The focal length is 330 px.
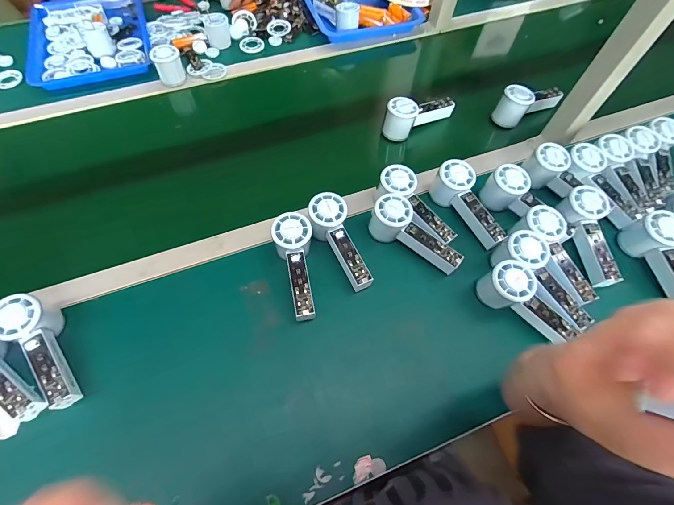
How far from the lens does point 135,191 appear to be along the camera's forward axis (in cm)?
108.0

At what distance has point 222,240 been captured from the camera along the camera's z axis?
1.718 ft

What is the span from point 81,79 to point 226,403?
2.460ft

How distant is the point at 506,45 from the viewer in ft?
3.57

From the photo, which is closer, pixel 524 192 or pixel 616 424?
pixel 616 424

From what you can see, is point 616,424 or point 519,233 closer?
point 616,424

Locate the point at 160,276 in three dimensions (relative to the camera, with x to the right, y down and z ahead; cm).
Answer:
(-27.5, 3.8, 50.2)

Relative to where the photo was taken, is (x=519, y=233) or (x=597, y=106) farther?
(x=597, y=106)

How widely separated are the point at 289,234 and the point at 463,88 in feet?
3.50

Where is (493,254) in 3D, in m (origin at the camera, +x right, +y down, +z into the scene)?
(0.239, 0.005, 0.526)

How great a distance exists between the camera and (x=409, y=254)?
54.3 centimetres

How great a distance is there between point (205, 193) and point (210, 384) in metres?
0.87

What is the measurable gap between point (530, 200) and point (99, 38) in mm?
937

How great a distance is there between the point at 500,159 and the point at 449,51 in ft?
2.23

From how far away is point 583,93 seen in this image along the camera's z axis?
23.14 inches

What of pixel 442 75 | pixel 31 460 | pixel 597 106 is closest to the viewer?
pixel 31 460

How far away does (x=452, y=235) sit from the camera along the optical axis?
0.52 m

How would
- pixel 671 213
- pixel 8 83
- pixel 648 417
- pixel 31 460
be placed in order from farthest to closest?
pixel 8 83 > pixel 671 213 > pixel 31 460 > pixel 648 417

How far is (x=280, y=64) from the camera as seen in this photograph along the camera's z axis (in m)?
0.80

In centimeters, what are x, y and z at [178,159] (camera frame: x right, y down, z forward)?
(-55.7, -32.1, 114.6)

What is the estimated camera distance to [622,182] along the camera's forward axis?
1.948ft

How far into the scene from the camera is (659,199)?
58.7 centimetres

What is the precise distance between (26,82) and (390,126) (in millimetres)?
767
